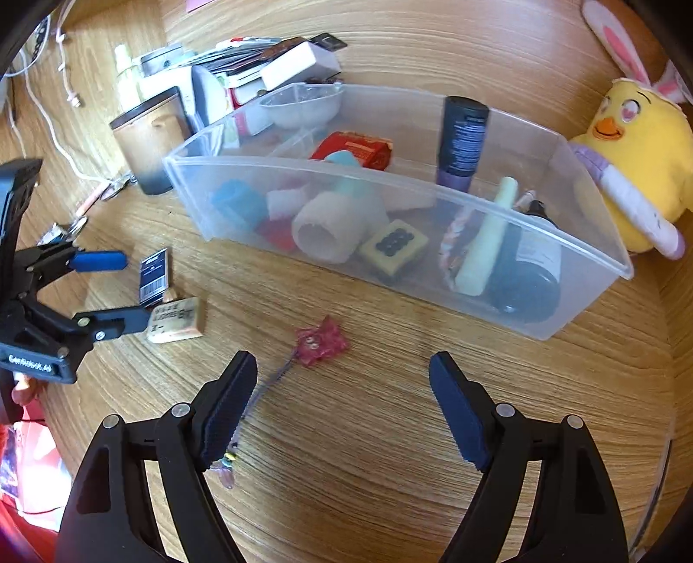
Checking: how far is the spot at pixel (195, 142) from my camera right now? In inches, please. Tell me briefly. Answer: 5.6 inches from the camera.
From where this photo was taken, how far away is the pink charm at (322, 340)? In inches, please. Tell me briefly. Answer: It's about 5.4 inches away.
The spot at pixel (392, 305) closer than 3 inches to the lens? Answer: No
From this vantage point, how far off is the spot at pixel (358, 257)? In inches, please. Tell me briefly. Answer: Roughly 5.6 inches from the viewpoint.
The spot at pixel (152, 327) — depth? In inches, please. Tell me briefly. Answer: The camera is 5.4 inches from the spot at pixel (152, 327).
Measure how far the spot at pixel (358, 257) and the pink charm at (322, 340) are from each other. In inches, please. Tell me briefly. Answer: About 1.9 inches, straight-line.
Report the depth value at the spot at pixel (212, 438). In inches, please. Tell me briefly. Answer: Estimated at 2.4 inches.
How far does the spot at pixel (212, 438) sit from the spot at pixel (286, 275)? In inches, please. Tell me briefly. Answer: Close to 4.6 inches.
